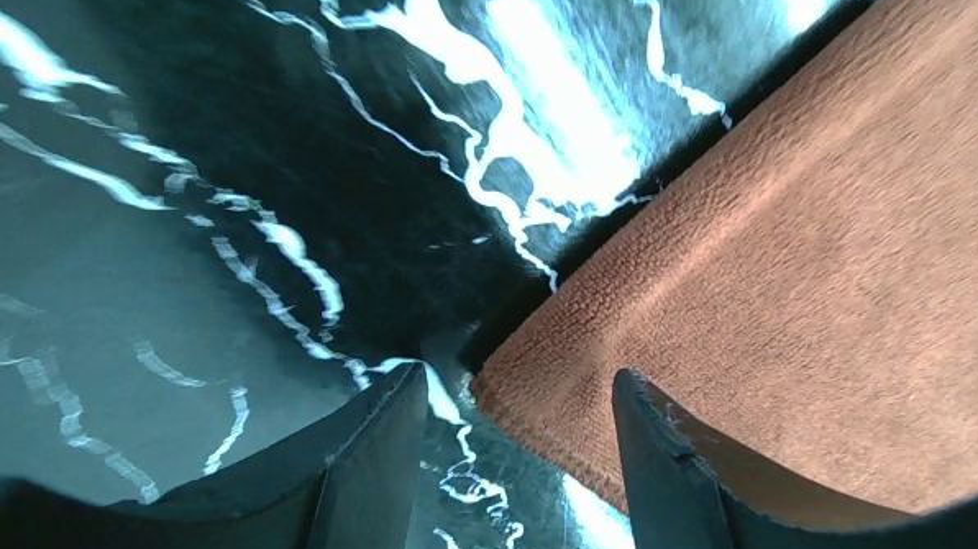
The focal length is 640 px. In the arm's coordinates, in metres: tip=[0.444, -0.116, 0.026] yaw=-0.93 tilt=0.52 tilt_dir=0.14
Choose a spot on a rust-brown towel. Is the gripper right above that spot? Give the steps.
Rust-brown towel: at (832, 289)
Where the gripper would land: (515, 378)
Gap right in the image ≈ 0.091 m
Gap up in the image ≈ 0.012 m
Image right, in the arm's axes = (cos(yaw), sin(yaw)) = (cos(-0.93), sin(-0.93)) = (0.598, -0.802)
Image up, in the arm's axes = (-sin(yaw), cos(yaw)) = (0.802, 0.598)
Move = gap right × image right + gap up × image up = 0.091 × (0.598, -0.802) + 0.012 × (0.802, 0.598) = (0.064, -0.066) m
Target = tip + move = (0.444, -0.116) + (0.064, -0.066) = (0.508, -0.182) m
Distance to move = √(0.064² + (-0.066)²) = 0.092 m
Lined up (within 0.02 m)? 0.092 ≥ 0.02, so no
